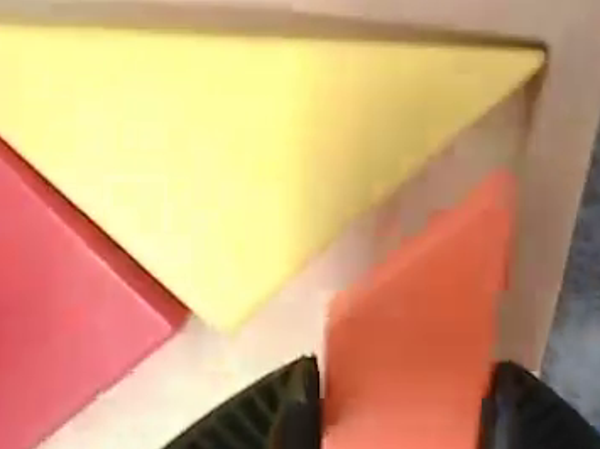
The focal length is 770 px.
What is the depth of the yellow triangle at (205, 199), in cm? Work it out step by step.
Real size ≈ 4.8 cm
Edge pixels: (201, 320), (213, 31)
Size in pixels = √((213 − 201)² + (320 − 31)²) = 289 px
Distance from the camera = focal length × real size ÷ size in pixels = 770 × 4.8 ÷ 289 = 12.8 cm
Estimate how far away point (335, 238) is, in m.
0.12
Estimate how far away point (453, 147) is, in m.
0.12
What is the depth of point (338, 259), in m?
0.13
